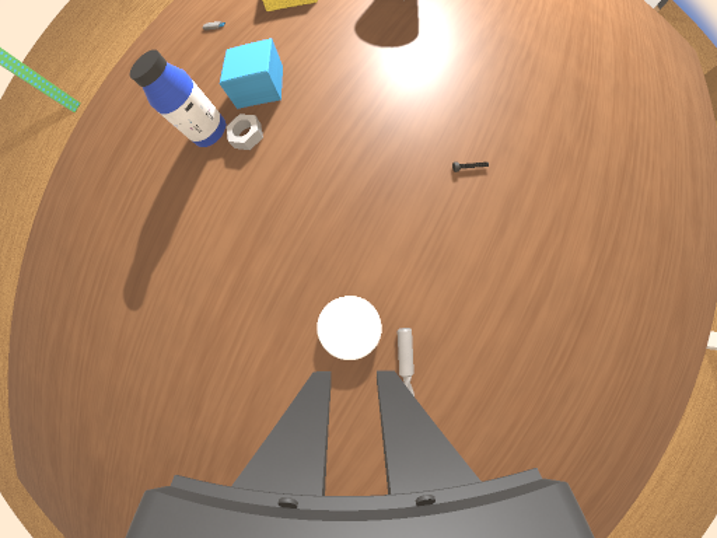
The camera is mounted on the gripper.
| alignment offset from the gripper axis to the bottle (mm; positive means left and down) | [146, -145] |
| alignment offset from the gripper axis to the nut (mm; positive means left and down) | [111, -120] |
| alignment offset from the gripper axis to the cube near <252, 74> (mm; use signs: + is left and down) | [92, -167] |
